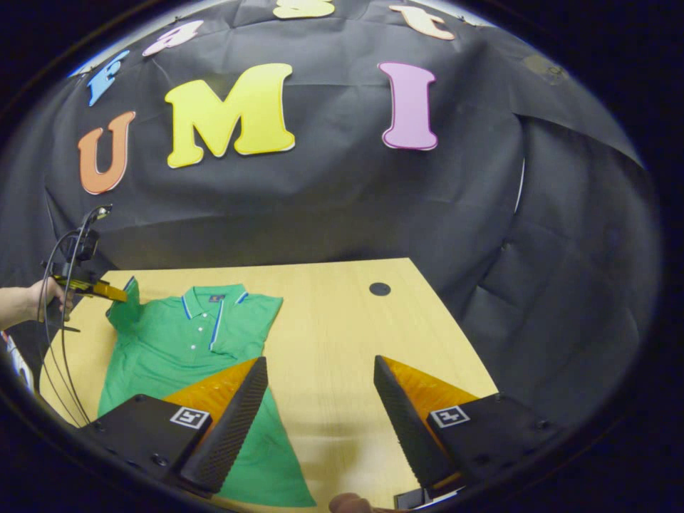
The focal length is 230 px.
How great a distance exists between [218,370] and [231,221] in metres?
0.427

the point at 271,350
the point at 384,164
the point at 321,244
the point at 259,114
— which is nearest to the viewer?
the point at 271,350

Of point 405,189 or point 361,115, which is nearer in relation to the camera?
point 361,115

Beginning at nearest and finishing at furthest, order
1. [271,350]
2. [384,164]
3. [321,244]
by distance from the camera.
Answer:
[271,350], [384,164], [321,244]

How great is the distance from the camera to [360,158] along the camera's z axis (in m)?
0.524

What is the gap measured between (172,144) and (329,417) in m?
0.771

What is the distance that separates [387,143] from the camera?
50.8cm

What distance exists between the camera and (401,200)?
602mm

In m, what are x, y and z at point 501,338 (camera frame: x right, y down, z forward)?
(0.642, 0.354, 0.681)

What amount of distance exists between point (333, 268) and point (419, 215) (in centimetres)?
30.7

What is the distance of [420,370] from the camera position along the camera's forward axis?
1.153 feet

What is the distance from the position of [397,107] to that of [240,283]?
2.196 ft

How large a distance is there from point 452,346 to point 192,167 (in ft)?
2.549

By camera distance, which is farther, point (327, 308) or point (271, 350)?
point (327, 308)

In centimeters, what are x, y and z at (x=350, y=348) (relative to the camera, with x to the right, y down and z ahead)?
(1.9, 19.7, 40.1)

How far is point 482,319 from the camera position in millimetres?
768

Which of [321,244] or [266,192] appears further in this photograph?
[321,244]

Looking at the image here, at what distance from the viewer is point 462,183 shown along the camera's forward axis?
58.1cm

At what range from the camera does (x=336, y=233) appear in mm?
637

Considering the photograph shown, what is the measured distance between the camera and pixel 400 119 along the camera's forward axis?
0.473 meters

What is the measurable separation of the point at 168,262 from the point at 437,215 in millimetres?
866

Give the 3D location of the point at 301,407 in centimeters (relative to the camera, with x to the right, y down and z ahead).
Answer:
(-5.7, 26.7, 28.0)

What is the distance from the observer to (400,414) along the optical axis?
0.083 meters
